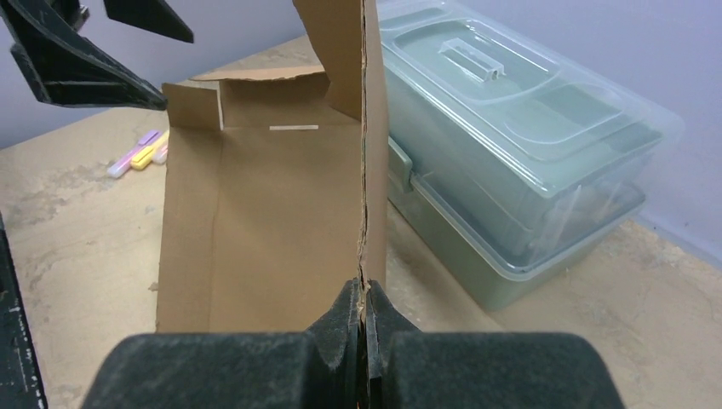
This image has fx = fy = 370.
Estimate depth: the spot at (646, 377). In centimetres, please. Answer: 39.0 centimetres.
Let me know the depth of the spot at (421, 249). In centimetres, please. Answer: 50.6 centimetres.
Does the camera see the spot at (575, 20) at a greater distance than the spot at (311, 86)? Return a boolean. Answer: True
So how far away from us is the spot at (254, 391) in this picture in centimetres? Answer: 3.1 centimetres.
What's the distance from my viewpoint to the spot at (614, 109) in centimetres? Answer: 34.8 centimetres.
